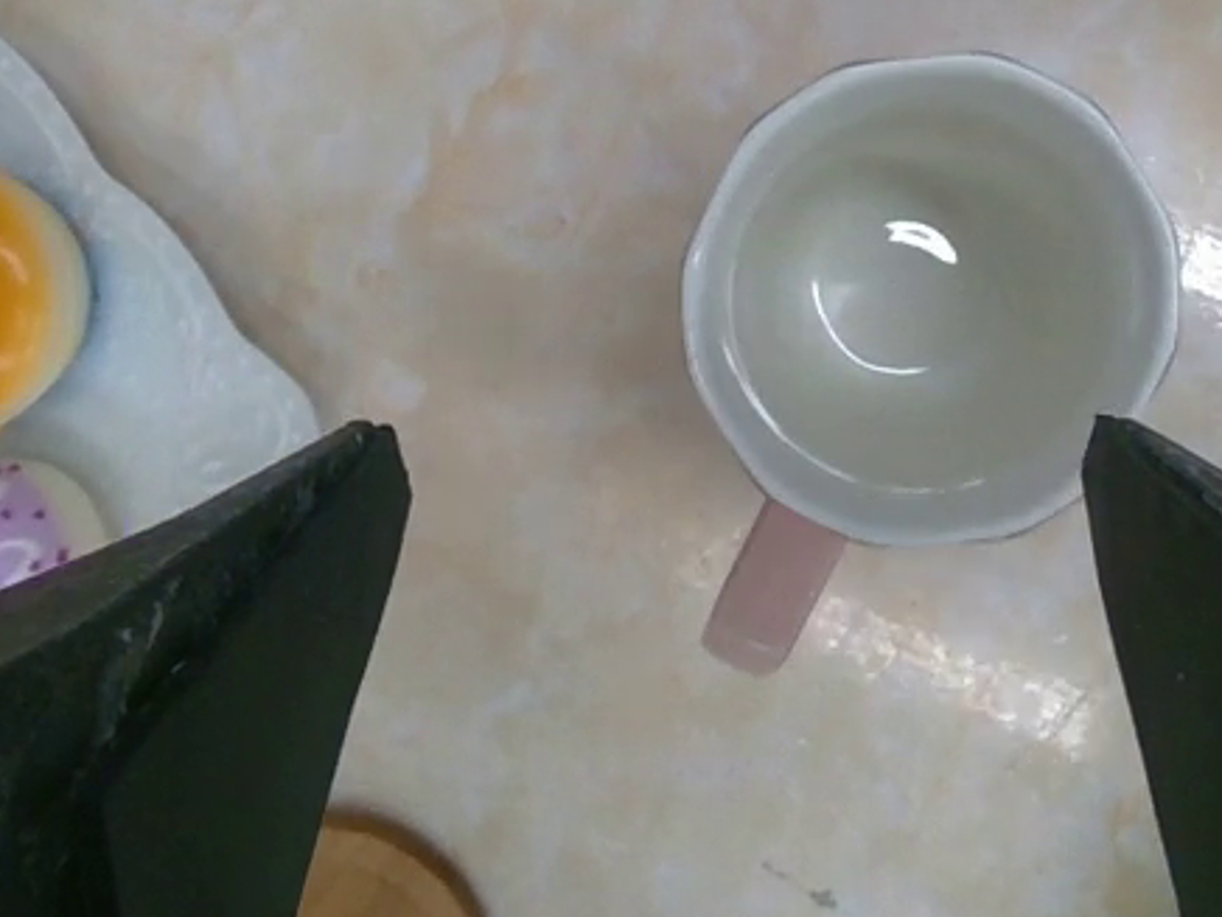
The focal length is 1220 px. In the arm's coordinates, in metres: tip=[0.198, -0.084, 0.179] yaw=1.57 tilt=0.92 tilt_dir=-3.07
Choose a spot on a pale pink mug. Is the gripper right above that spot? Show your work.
Pale pink mug: at (934, 248)
Spot straight below the gripper: (782, 415)
Gap right in the image ≈ 0.031 m
Gap up in the image ≈ 0.037 m
Image right, in the arm's axes = (cos(yaw), sin(yaw)) = (cos(1.57), sin(1.57)) = (0.001, 1.000)
Image up, in the arm's axes = (-sin(yaw), cos(yaw)) = (-1.000, 0.001)
Move = gap right × image right + gap up × image up = 0.031 × (0.001, 1.000) + 0.037 × (-1.000, 0.001) = (-0.037, 0.031) m
Goal = tip + move = (0.198, -0.084) + (-0.037, 0.031) = (0.161, -0.053) m
Distance to move = √((-0.037)² + 0.031²) = 0.048 m
Lined up (within 0.02 m)? 0.048 ≥ 0.02, so no
